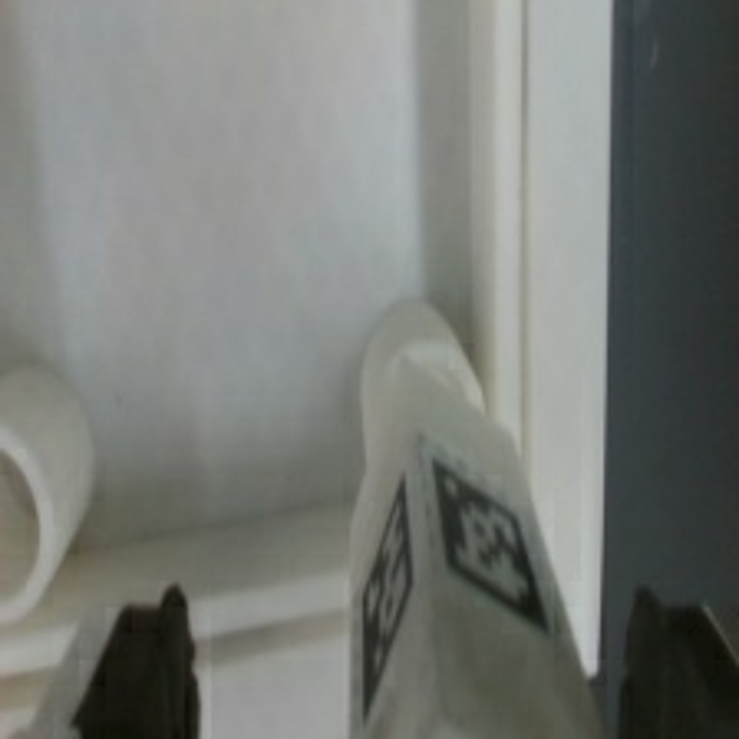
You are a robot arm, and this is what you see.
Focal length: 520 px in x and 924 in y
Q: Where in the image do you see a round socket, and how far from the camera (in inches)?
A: (34,463), 5 inches
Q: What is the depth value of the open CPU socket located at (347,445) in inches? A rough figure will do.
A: Open CPU socket not visible
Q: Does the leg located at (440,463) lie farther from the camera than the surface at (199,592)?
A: Nope
